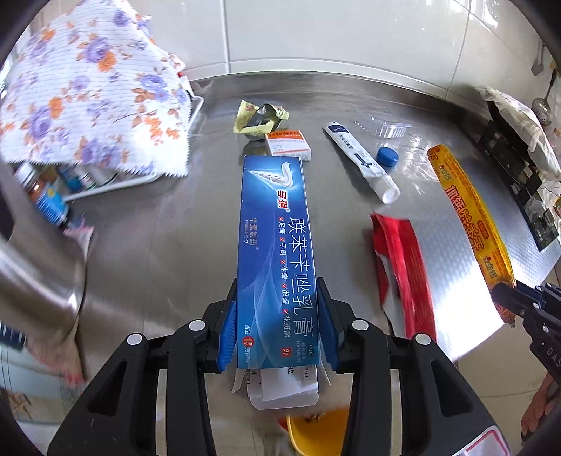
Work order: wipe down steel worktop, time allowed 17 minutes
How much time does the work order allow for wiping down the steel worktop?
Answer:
17 minutes
Work out how far the spot at 355,97 is from the camera's viewpoint.
Answer:
0.401 m
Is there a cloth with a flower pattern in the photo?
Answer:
Yes, at the upper left.
Please give distance of the spot at 355,156 from the steel table at 158,246.
Answer:
0.249 m
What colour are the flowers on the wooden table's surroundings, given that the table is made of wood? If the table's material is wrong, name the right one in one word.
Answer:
Metal
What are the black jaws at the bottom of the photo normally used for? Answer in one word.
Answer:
Gripping
closer to camera: the long blue box at 275,246 or the steel table at 158,246?
Answer:
the long blue box
Not the pixel distance, the real one: how far is the long blue box at 275,246 from the spot at 355,97?
Answer:
0.462 m
